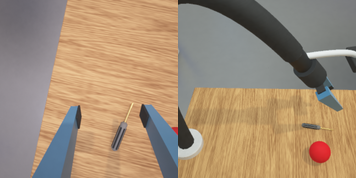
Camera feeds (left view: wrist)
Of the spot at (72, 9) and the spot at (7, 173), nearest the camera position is the spot at (72, 9).
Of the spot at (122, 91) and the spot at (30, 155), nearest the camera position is the spot at (122, 91).
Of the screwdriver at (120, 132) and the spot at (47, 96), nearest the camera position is the screwdriver at (120, 132).
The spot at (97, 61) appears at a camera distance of 22.3 centimeters.
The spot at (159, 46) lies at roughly 20.7 centimeters from the camera.
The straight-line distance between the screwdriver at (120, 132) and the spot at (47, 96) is 15.2 centimeters.
